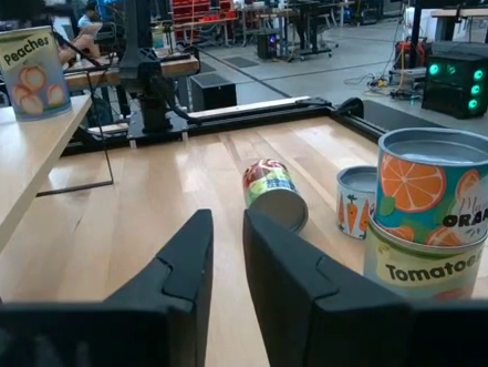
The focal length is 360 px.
For alignment with the green-label can at [425, 272], how should the TCP move sideways and vertically in the tool frame? I need it in cm.

Translate 12.5 cm right and 7.8 cm down.

Along the line the hand is pointing, how far ahead of the fingertips does the green-label can at [425, 272] lie? I need it in cm.

8.4 cm forward.

